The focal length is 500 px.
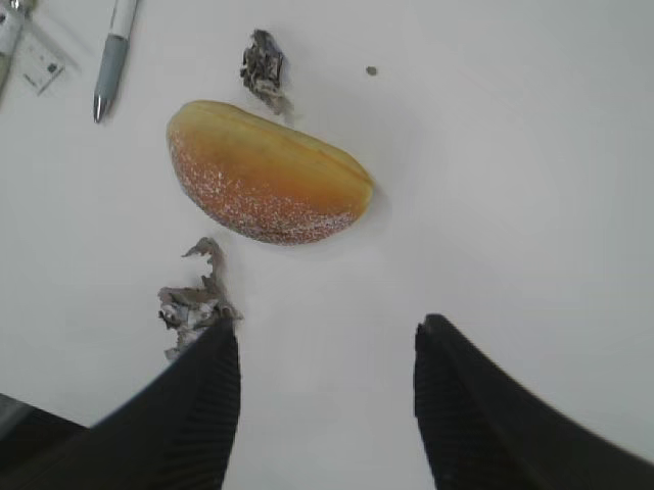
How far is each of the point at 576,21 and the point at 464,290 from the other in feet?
0.541

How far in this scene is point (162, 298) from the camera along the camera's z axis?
0.943 feet

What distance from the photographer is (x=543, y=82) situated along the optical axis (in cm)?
28.6

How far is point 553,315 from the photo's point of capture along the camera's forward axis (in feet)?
0.912

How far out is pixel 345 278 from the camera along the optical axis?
0.293 metres

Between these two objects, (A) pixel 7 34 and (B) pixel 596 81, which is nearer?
(B) pixel 596 81

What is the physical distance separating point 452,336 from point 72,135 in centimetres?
29.8

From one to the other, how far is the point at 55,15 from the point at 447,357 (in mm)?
346

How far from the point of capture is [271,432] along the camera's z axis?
0.969 ft

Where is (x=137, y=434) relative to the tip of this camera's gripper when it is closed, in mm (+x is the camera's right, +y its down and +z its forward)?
(-26, 4, -49)

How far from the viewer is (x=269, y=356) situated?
11.70 inches

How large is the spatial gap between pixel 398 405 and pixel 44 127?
27.8 cm

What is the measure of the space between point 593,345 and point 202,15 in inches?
11.78

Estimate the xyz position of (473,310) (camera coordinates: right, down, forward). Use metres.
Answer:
(0.081, 0.048, 0.283)

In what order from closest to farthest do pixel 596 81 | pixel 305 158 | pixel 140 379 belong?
pixel 305 158
pixel 596 81
pixel 140 379

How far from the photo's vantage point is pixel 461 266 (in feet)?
0.936

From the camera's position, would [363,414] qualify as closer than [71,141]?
Yes

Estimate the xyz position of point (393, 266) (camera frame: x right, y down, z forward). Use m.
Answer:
(0.038, 0.023, 0.290)

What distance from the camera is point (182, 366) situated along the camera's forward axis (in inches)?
3.65

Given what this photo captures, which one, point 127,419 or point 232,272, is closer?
point 127,419

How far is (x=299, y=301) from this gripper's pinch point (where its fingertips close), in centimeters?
17.7

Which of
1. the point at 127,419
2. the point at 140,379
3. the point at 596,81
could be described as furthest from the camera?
the point at 140,379

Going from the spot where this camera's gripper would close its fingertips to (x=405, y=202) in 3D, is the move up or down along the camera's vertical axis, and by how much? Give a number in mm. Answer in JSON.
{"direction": "up", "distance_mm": 39}

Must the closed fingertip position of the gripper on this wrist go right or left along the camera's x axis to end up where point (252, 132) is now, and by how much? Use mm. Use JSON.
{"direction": "left", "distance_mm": 37}

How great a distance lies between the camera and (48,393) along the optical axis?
315 millimetres

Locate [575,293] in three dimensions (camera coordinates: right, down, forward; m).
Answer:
(0.135, 0.037, 0.277)

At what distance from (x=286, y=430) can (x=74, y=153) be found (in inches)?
8.49
